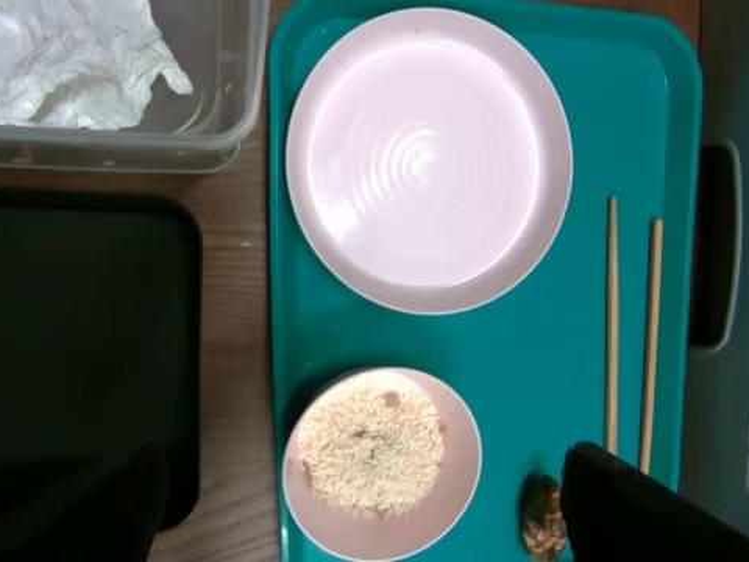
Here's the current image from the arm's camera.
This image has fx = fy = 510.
Operator: Which half of the photo would a careless crop have to discard to lose the part of the white napkin seen at x=55, y=63, left or right?
Robot: left
Operator: Someone directly in front of the camera, looking back at it, wants to face the white napkin seen at x=55, y=63. Should they turn left or right?
Robot: right
